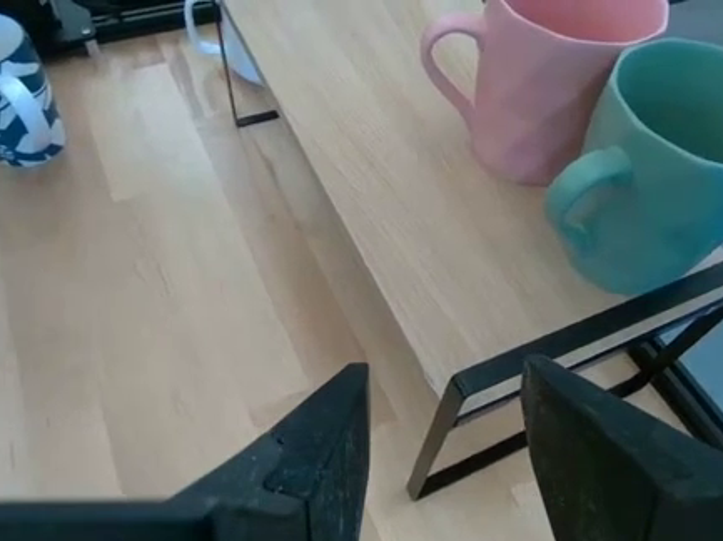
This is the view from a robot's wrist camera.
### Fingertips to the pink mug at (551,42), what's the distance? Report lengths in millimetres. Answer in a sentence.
The gap between the jaw tips and the pink mug at (551,42) is about 199 millimeters.

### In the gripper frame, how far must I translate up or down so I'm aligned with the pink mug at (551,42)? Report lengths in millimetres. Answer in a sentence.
The gripper's vertical error to the pink mug at (551,42), expressed in its own frame, is 78 millimeters up.

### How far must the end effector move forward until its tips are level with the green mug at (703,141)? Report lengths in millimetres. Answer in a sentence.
The forward offset of the green mug at (703,141) from the gripper's fingertips along the tool axis is 173 millimeters.

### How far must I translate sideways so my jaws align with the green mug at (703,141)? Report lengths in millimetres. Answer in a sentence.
The TCP must translate sideways to align with the green mug at (703,141), by 139 millimeters right.

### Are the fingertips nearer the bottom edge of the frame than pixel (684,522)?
No.

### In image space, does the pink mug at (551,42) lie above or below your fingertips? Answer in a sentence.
The pink mug at (551,42) appears above the fingertips in the camera image.

